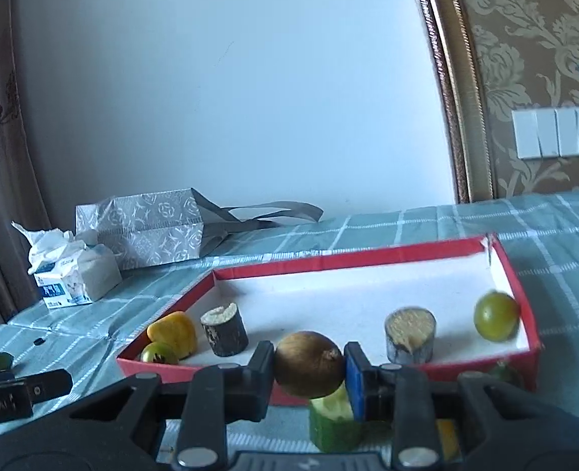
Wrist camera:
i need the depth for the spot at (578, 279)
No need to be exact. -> It's roughly 28 cm from the lens.
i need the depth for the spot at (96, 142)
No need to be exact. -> It's roughly 100 cm from the lens.
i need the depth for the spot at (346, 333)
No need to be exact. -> It's roughly 30 cm from the lens.
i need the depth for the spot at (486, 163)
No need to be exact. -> It's roughly 61 cm from the lens.
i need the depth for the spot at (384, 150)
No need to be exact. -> It's roughly 74 cm from the lens.
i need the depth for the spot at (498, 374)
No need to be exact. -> It's roughly 16 cm from the lens.
